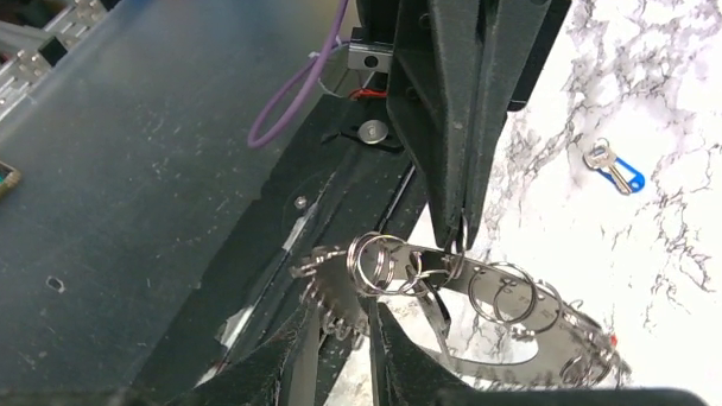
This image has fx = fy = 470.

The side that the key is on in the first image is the right.
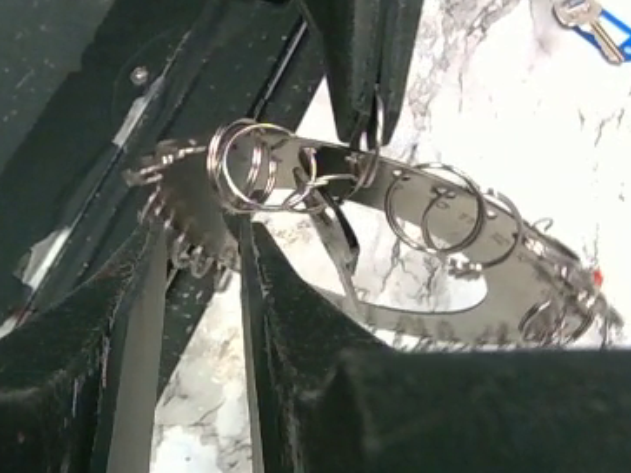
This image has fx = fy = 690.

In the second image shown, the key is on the right.
